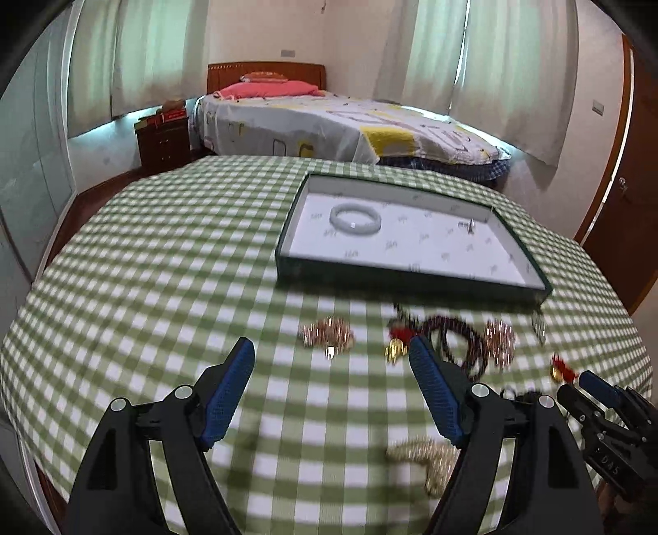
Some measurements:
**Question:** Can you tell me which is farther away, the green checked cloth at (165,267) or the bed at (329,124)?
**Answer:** bed

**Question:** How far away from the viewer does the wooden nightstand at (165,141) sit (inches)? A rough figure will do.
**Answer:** 57

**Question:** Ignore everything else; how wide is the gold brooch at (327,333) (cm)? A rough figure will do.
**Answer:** 4

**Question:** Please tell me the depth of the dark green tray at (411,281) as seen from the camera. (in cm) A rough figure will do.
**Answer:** 22

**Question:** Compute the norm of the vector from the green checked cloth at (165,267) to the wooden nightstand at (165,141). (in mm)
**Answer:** 1970

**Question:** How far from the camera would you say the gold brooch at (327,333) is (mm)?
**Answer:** 199

